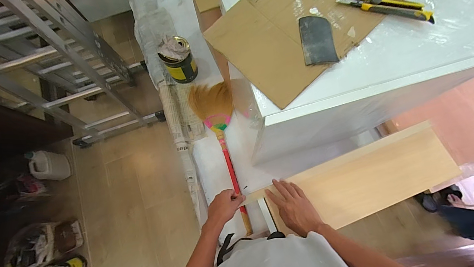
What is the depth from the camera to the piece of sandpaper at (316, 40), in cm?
43.2
